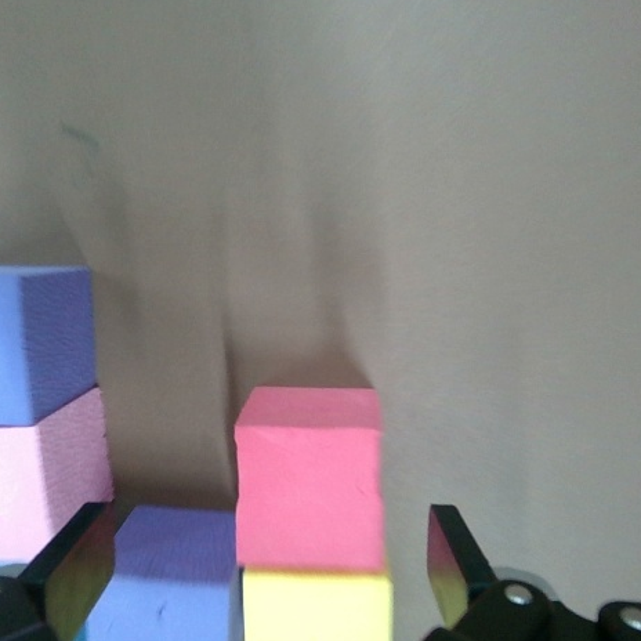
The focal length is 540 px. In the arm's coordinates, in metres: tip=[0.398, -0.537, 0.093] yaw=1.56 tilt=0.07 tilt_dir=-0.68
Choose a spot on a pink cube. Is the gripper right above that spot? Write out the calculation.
Pink cube: at (310, 503)
Spot straight below the gripper: (281, 481)
Gap right in the picture ≈ 0.010 m
Gap up in the picture ≈ -0.009 m
Picture right, in the arm's axes = (cos(yaw), sin(yaw)) = (cos(1.56), sin(1.56)) = (0.011, 1.000)
Picture up, in the arm's axes = (-sin(yaw), cos(yaw)) = (-1.000, 0.011)
Move = gap right · picture right + gap up · picture up = 0.010 · (0.011, 1.000) + (-0.009) · (-1.000, 0.011) = (0.009, 0.010) m
Goal = tip + move = (0.398, -0.537) + (0.009, 0.010) = (0.407, -0.527) m
Length of the move = √(0.009² + 0.010²) = 0.013 m
Lined up (within 0.02 m)? 0.013 < 0.02, so yes
